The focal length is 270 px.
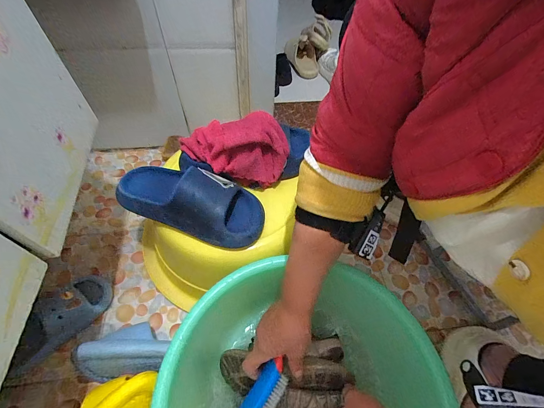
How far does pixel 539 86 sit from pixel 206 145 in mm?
455

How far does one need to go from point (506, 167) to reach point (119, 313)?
25.34 inches

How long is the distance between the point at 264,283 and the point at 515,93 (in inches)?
16.35

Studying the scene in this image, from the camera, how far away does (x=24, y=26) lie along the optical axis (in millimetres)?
328

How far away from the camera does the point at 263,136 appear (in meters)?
0.468

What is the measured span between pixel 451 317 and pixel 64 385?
2.486ft

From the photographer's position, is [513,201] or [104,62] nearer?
[513,201]

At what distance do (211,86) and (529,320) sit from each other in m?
0.789

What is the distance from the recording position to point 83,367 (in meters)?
0.439

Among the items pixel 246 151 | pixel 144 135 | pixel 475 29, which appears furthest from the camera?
pixel 144 135

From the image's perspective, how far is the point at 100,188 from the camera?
0.714 metres

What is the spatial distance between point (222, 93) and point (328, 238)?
632 millimetres

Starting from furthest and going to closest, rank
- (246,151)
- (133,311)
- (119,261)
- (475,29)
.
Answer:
(119,261)
(133,311)
(246,151)
(475,29)

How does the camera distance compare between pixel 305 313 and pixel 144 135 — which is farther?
pixel 144 135

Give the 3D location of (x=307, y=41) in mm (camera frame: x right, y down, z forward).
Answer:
(138, -637, 1040)

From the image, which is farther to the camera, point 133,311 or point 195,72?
point 195,72

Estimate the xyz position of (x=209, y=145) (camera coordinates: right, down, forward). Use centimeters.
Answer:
(-11.6, -10.8, 49.2)

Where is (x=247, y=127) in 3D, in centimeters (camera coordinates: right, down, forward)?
(-4.2, -13.4, 46.3)

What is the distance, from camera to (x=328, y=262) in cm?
35.2

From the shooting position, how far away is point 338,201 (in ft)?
1.029

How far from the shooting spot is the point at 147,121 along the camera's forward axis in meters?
0.806

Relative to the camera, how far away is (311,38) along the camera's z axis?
3.393ft

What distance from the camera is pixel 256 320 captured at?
0.531 m
